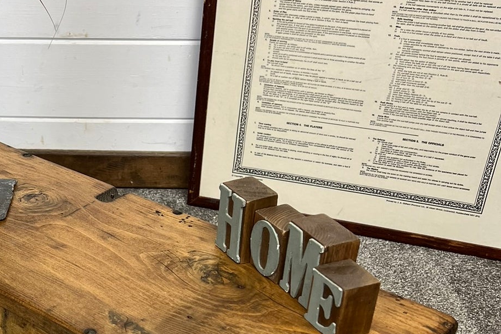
Q1. What's the distance from my viewpoint to the letter h block located at 241,215? Reply in plain English.
A1. The letter h block located at 241,215 is at a depth of 40.5 inches.

